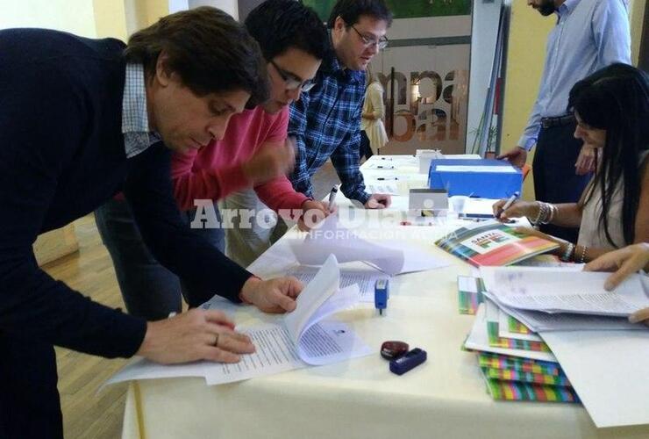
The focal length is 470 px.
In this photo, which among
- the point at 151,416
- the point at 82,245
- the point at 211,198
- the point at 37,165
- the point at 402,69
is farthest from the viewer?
the point at 402,69

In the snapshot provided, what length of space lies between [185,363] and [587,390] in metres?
0.58

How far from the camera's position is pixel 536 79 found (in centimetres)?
397

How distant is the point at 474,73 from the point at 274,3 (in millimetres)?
5179

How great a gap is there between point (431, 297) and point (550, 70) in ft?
5.90

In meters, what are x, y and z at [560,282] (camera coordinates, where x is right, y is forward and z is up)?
(0.46, 0.92, -0.12)

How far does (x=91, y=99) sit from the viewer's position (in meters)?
0.69

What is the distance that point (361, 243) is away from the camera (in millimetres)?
1168

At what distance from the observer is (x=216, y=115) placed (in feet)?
2.62

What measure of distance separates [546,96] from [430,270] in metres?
1.57

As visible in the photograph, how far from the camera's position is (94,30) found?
14.3 feet

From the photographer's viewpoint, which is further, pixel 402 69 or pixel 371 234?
pixel 402 69

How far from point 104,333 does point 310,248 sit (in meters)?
0.60

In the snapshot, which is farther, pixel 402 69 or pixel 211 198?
pixel 402 69

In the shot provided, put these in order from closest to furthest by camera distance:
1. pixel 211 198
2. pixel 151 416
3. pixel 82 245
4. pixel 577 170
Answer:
1. pixel 151 416
2. pixel 211 198
3. pixel 577 170
4. pixel 82 245

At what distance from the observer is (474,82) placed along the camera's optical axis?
5.87m

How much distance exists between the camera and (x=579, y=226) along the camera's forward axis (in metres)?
1.62

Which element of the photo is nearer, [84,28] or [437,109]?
[84,28]

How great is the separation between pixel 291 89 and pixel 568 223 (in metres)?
1.05

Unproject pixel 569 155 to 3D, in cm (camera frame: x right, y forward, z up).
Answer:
(109, 208, 28)

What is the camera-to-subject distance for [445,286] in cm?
105

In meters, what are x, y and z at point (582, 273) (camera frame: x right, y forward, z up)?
(0.52, 0.95, -0.11)

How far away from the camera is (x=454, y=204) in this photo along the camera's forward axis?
5.96 ft
